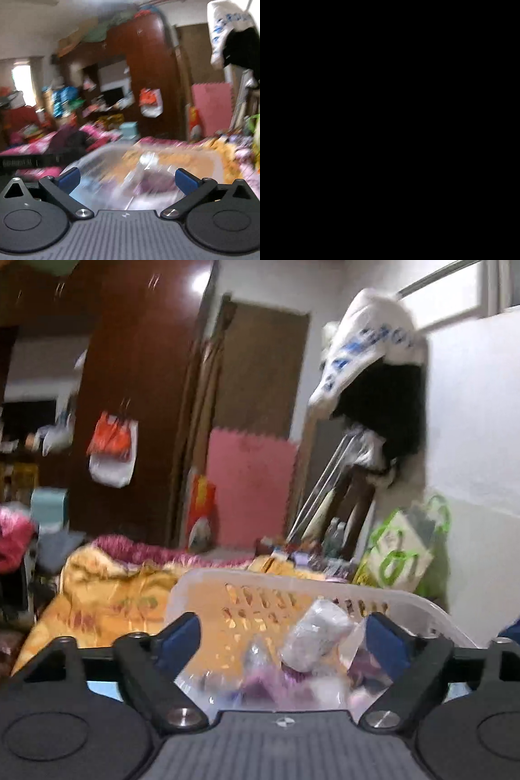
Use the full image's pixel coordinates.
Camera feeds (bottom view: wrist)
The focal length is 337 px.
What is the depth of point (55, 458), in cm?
194.8
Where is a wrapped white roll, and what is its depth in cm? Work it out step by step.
Position in the image: (316, 641)
Opposite edges: (284, 666), (342, 609)
Size in the image = sqrt((342 - 284)^2 + (666 - 609)^2) = 81 px
True size ≈ 7.3 cm
Distance = focal length * true size / size in the image = 337 * 7.3 / 81 = 30.4 cm
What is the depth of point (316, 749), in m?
0.05
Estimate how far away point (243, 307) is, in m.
2.30
